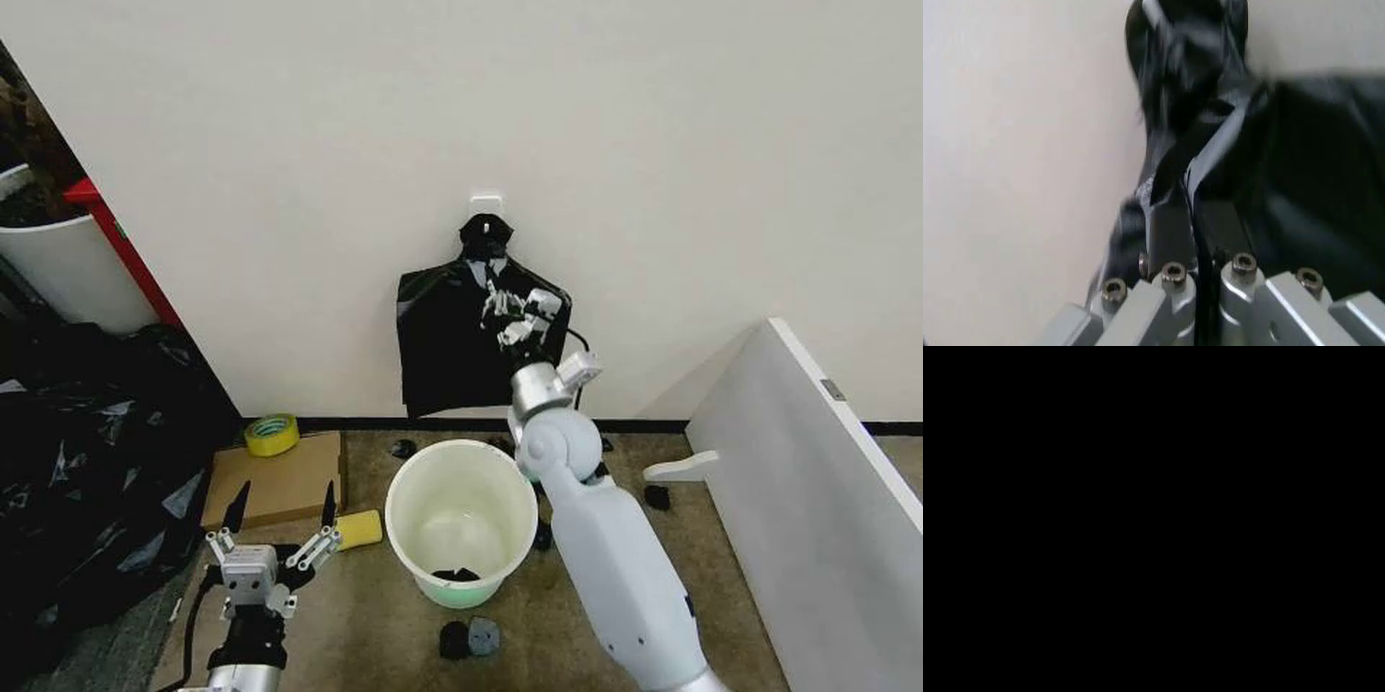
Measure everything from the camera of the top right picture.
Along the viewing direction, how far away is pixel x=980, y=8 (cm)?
about 28.4 centimeters
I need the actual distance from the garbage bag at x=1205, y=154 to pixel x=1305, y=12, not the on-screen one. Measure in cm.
about 10.8 centimeters
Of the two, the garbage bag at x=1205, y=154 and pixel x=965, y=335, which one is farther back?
pixel x=965, y=335
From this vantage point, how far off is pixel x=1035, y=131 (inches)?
about 11.7 inches
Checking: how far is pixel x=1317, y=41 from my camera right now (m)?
about 0.185 meters
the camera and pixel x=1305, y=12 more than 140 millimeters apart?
yes
